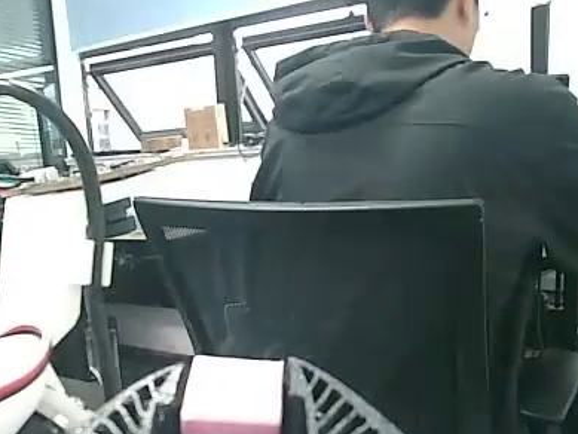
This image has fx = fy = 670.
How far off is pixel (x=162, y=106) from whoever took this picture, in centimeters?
I'd say 296.6 cm.
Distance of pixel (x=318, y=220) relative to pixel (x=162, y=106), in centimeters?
approx 234.5 cm
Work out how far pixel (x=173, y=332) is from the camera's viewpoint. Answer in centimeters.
About 229.8 cm from the camera.
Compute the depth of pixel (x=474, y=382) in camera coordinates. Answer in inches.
It's 30.1 in away.
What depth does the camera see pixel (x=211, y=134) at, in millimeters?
Roughly 2641 mm from the viewpoint.
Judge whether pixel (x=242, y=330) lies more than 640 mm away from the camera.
Yes.
